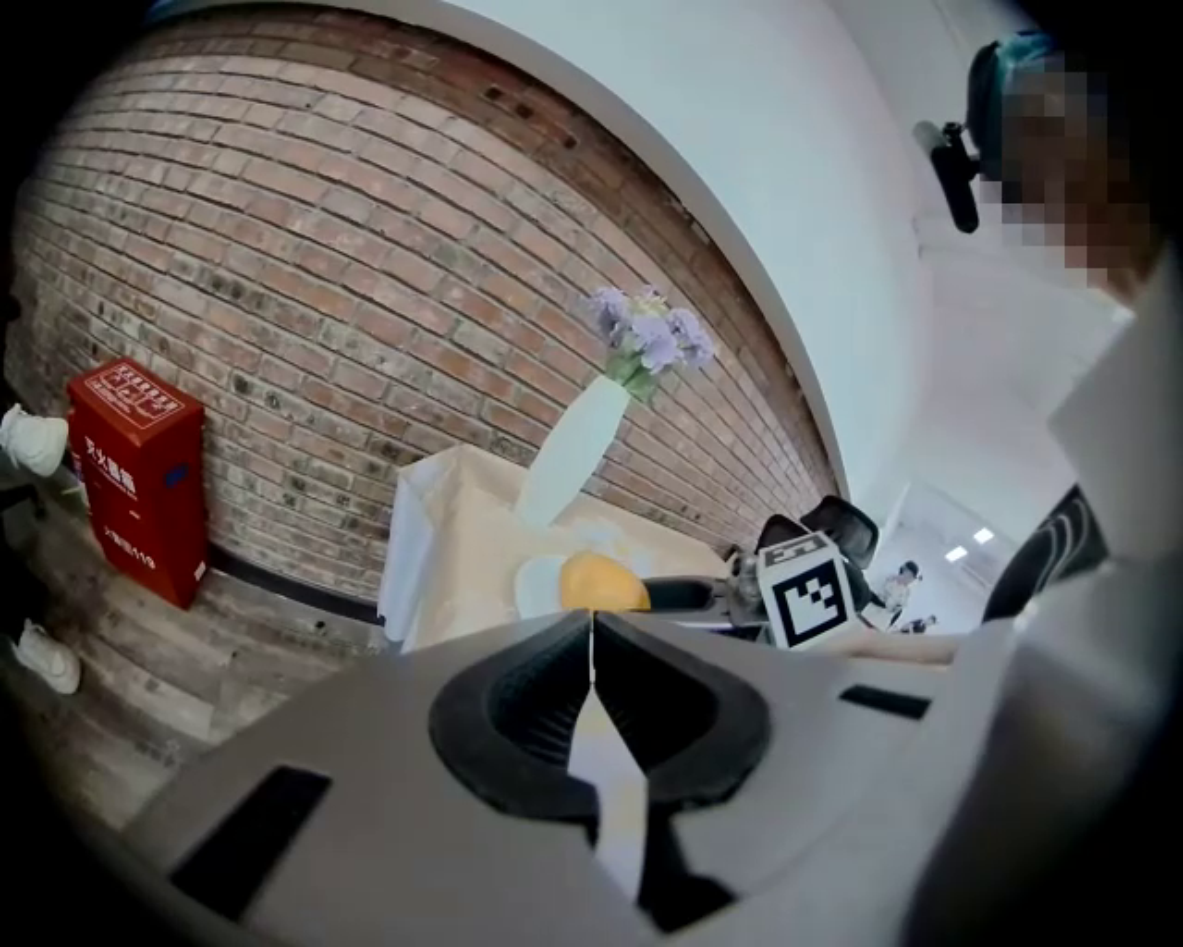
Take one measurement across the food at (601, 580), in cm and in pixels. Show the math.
Actual size ≈ 7.2 cm
Opposite edges: (561, 580), (640, 580)
Size in pixels = 640 - 561 = 79 px
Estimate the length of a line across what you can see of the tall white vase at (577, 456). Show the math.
Actual size ≈ 7.2 cm
Opposite edges: (548, 438), (595, 467)
Size in pixels = √((595 - 548)² + (467 - 438)²) = 55 px
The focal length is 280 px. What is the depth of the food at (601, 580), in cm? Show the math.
Depth = focal length × actual size / size in pixels = 280 × 7.2 / 79 = 25.5 cm
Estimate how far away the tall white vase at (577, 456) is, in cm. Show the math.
Depth = focal length × actual size / size in pixels = 280 × 7.2 / 55 = 36.7 cm
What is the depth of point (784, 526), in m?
1.048
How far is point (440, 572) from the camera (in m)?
0.235
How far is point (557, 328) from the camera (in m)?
0.564
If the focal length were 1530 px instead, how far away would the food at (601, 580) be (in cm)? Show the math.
Depth = focal length × actual size / size in pixels = 1530 × 7.2 / 79 = 139.4 cm
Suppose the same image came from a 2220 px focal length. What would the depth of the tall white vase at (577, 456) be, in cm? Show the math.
Depth = focal length × actual size / size in pixels = 2220 × 7.2 / 55 = 290.6 cm
